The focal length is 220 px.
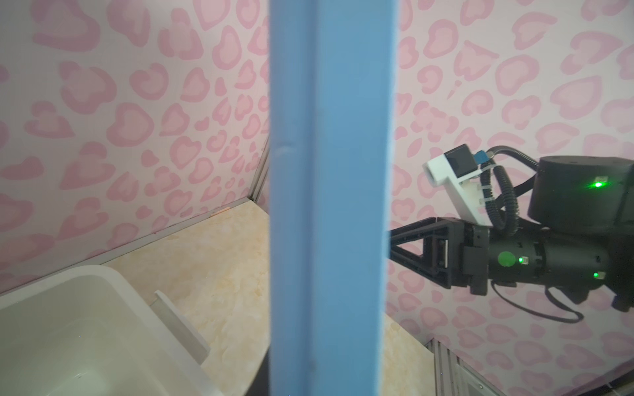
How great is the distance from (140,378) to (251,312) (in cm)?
23.2

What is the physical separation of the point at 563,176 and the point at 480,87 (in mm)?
396

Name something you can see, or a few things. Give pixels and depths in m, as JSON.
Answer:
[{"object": "white bin", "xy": [113, 284], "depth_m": 0.244}]

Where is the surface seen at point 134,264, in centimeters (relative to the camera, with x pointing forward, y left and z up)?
(43.9, 34.4, -12.4)

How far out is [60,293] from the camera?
229 mm

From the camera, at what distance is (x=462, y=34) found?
49.3 cm

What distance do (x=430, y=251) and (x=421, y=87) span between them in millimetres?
446

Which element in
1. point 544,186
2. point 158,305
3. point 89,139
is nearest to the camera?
point 544,186

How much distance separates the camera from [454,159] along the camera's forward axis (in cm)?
25.3

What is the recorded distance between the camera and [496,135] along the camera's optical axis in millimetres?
508

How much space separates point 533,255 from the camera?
224 millimetres

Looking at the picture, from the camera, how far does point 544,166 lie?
0.719ft

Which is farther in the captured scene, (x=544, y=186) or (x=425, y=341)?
(x=425, y=341)

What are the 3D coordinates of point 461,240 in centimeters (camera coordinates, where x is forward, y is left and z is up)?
(23.4, -16.2, -4.3)

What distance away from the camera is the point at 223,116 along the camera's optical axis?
521 millimetres

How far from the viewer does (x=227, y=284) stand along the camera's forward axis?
1.624 feet

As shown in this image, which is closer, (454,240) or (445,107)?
(454,240)

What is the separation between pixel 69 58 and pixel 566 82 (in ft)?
2.73
